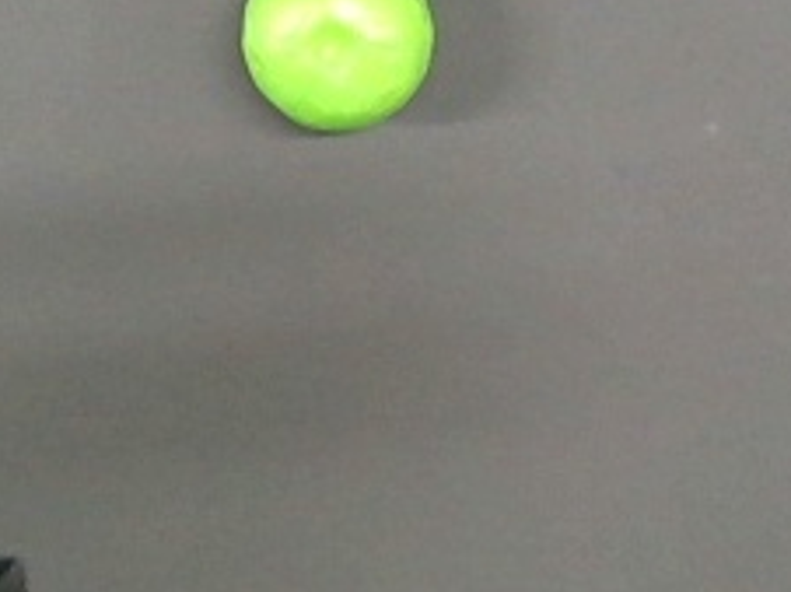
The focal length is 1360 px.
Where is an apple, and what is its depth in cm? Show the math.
Position in the image: (337, 33)
Edge pixels: (243, 35), (435, 35)
Apparent size = 435 - 243 = 192 px
Real size ~ 7.5 cm
Distance from the camera = focal length * real size / apparent size = 1360 * 7.5 / 192 = 53.1 cm
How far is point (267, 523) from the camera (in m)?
0.643
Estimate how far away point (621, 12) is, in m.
0.581
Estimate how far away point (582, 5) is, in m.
0.580
